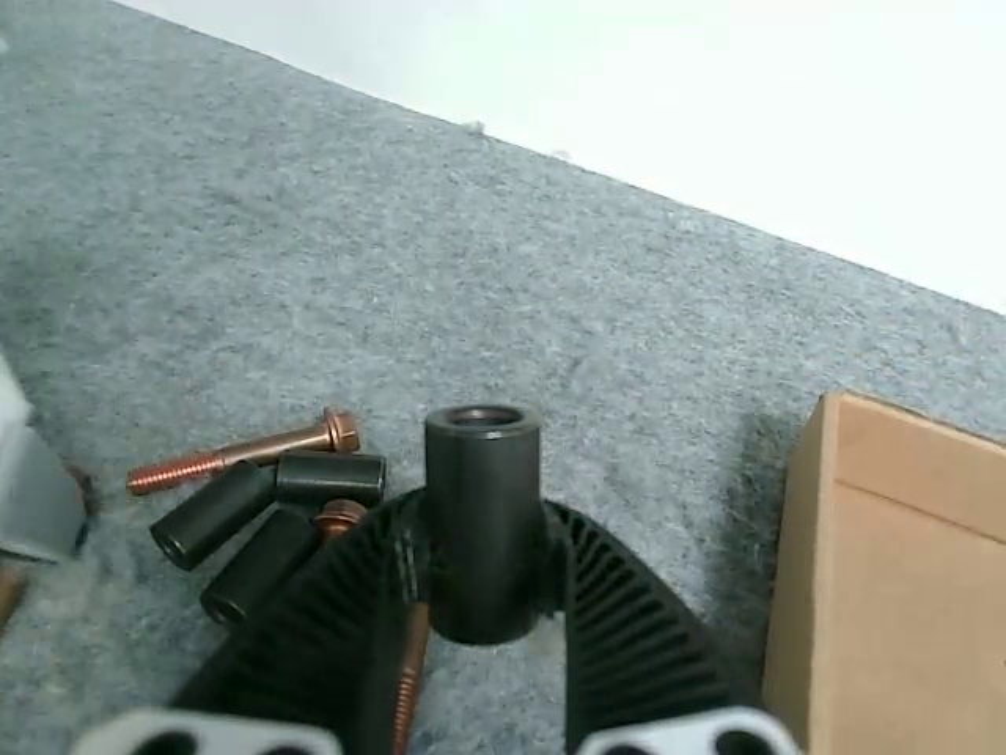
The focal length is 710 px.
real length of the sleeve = 4 cm
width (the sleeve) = 2 cm
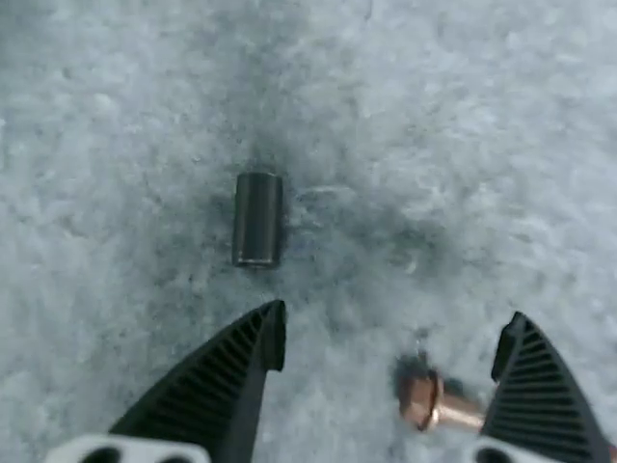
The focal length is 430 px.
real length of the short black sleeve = 3 cm
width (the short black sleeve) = 2 cm
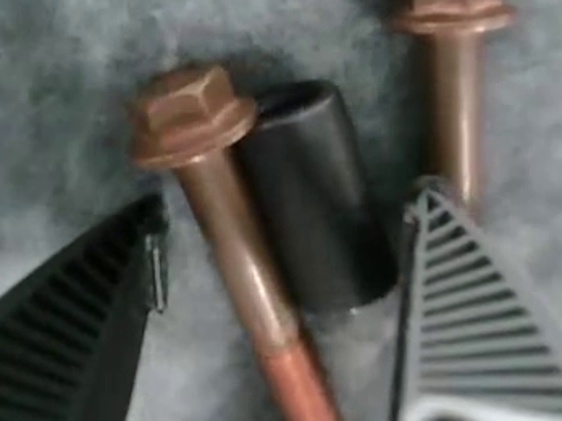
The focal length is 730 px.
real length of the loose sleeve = 4 cm
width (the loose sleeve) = 2 cm
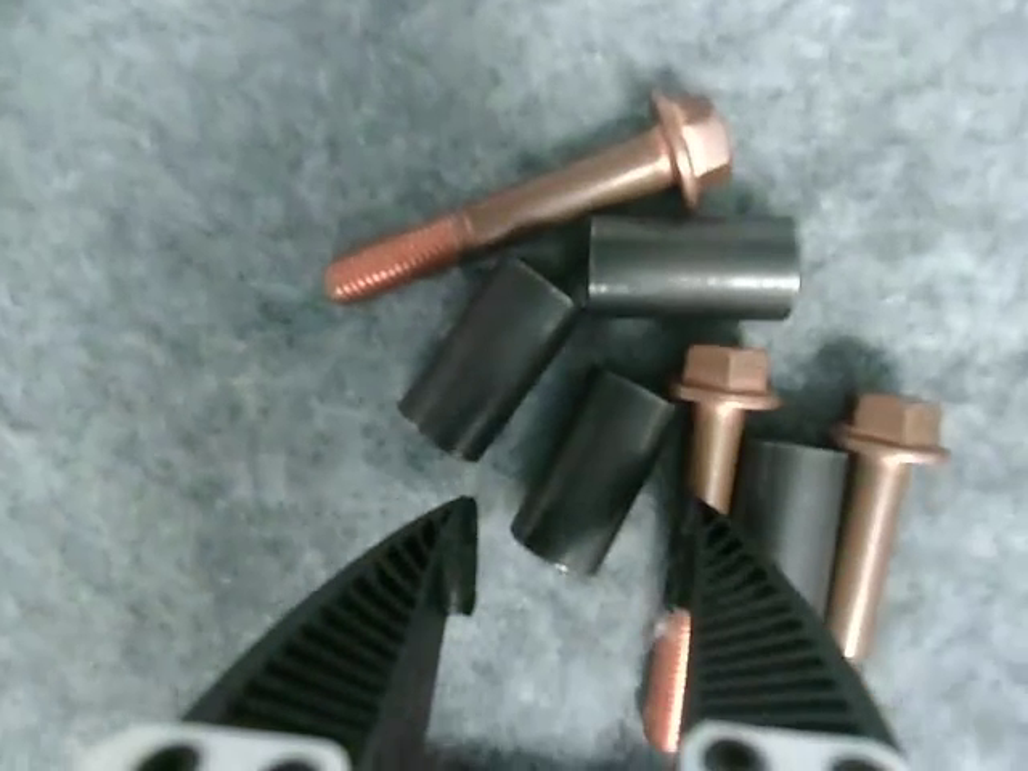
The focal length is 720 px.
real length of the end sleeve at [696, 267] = 3 cm
